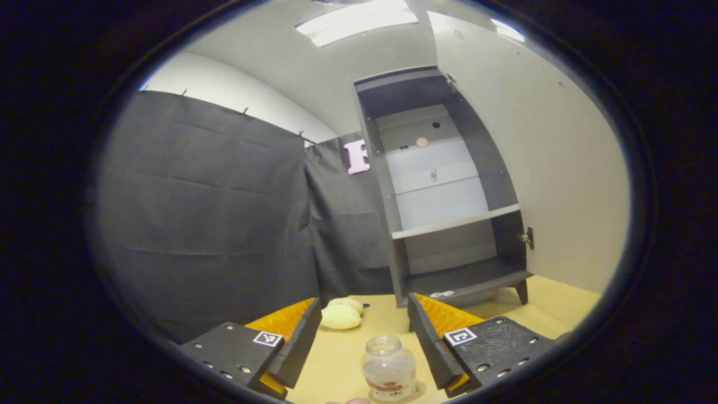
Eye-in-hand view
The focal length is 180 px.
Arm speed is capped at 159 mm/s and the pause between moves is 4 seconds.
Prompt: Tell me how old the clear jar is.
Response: The photo doesn't show how old the jar is, so I can't tell.

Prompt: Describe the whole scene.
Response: Two black and orange gripper jaws reach in from the bottom of a round fisheye view, with a clear jar between them and a pale yellow item beyond on a tan surface. Behind them stands a dark cabinet with its door open, next to black curtains. A bright light panel is on the ceiling.

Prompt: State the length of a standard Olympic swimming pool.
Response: A standard Olympic swimming pool is 50 metres long.

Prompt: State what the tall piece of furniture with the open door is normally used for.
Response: Storing things on shelves

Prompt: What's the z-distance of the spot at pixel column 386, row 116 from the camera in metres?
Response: 0.818 m

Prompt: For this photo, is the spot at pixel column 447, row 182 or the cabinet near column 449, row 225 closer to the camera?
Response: the cabinet near column 449, row 225

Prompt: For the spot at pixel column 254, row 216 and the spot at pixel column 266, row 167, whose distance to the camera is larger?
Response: the spot at pixel column 266, row 167

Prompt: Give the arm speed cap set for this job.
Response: 159 mm/s

